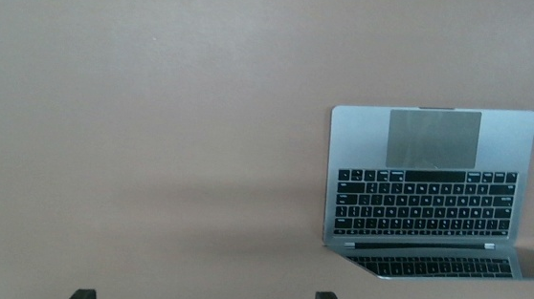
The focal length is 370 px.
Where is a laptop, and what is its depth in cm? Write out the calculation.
Location: (426, 192)
Edges: (428, 277), (431, 108)
Apparent size = √((431 - 428)² + (277 - 108)²) = 169 px
True size ≈ 25.0 cm
Depth = focal length · true size / apparent size = 370 · 25.0 / 169 = 54.7 cm
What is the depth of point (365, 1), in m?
0.50
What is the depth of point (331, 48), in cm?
51.4
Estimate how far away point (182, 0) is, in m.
0.50
